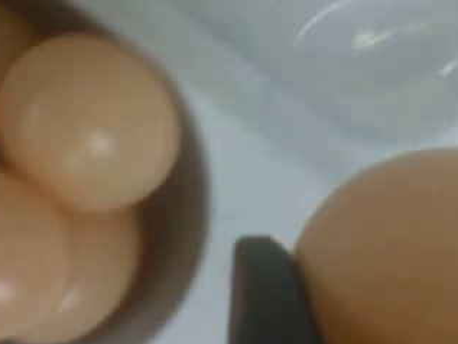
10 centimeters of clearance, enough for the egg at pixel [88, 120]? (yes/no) yes
